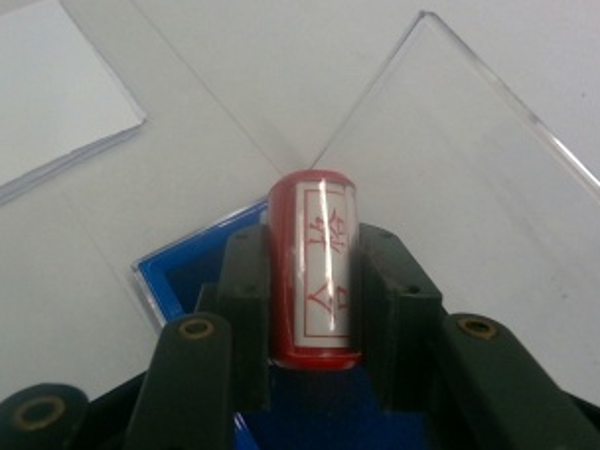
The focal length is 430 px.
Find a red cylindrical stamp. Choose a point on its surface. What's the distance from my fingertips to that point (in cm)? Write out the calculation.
Where the fingertips would meet: at (305, 261), depth: about 11.2 cm
Red cylindrical stamp: at (314, 222), depth: about 9.5 cm
Ahead = object depth - fingertip depth = 9.5 - 11.2 = -1.7 cm
Right of the fingertips: about 0.1 cm
Down from the fingertips: about -1.0 cm
Straight-line distance = sqrt(ahead^2 + right^2 + down^2) = sqrt((-1.7)^2 + 0.1^2 + (-1.0)^2) = 2.0 cm
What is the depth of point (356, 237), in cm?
9.7
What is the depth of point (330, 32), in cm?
25.4
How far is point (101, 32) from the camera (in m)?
0.241
